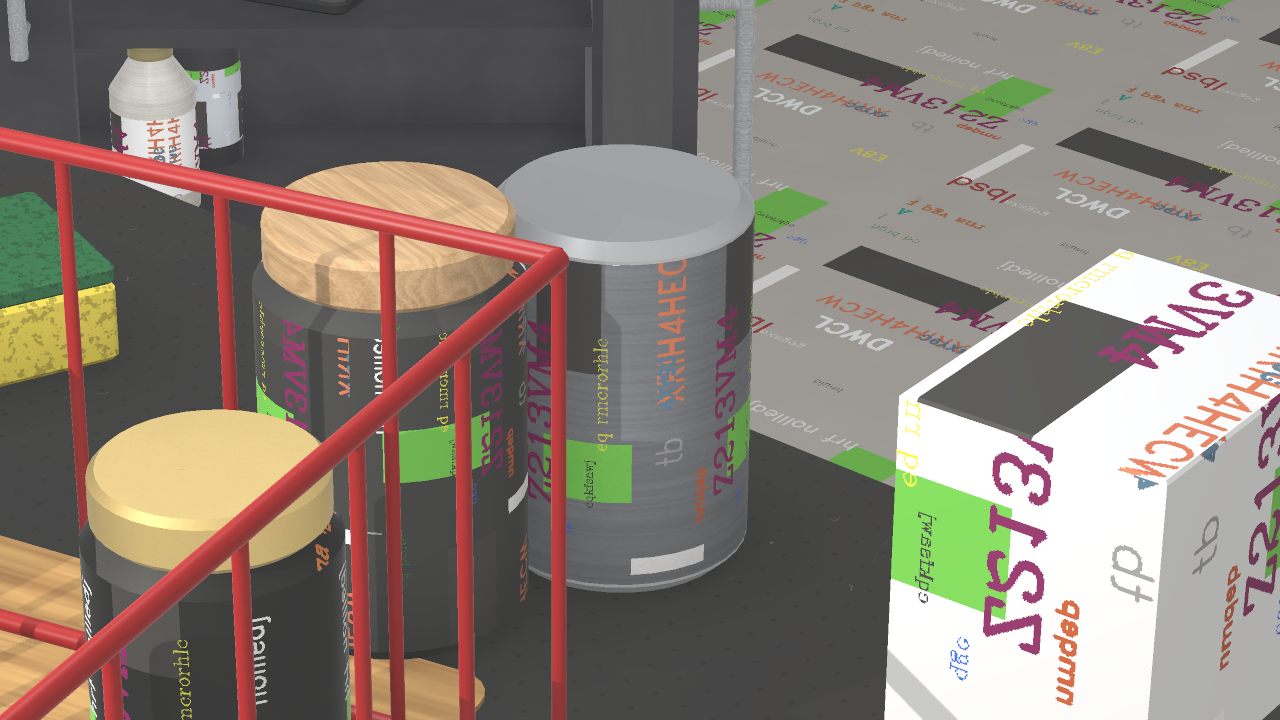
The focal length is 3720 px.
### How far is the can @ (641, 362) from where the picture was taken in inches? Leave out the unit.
40.2

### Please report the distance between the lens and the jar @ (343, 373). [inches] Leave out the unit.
38.5

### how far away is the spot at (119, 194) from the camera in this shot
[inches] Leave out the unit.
51.1

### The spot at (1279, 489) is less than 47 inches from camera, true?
Yes

